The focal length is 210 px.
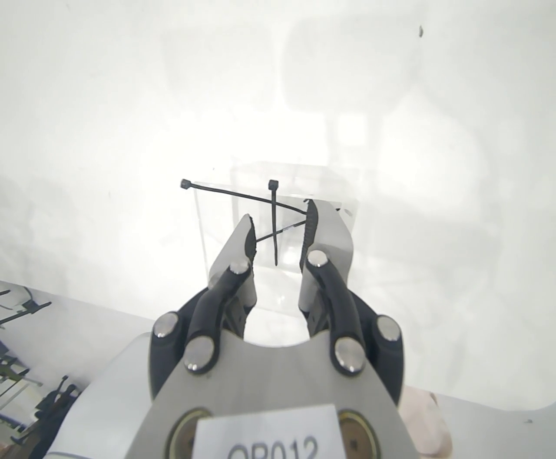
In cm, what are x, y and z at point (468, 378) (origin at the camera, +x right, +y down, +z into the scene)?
(17.9, 15.3, 18.7)

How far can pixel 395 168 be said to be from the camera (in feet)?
0.413

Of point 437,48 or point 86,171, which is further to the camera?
point 86,171

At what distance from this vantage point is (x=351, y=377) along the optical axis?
0.205 feet

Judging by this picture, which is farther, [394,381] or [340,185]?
[340,185]

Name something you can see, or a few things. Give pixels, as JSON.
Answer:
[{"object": "clear plastic box", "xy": [265, 278]}]

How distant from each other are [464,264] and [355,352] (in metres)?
0.136

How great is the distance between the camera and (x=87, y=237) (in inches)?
8.68

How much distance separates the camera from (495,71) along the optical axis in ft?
0.321

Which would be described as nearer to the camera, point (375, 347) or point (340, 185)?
point (375, 347)

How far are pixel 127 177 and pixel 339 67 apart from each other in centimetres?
18.7

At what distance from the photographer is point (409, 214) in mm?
136

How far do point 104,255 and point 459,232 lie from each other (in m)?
0.345

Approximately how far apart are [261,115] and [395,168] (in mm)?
93

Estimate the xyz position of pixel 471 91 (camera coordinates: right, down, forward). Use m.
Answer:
(0.100, -0.068, 0.103)

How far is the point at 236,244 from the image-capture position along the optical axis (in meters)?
0.090

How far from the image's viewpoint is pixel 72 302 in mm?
1816

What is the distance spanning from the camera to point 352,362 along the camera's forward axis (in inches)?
2.44
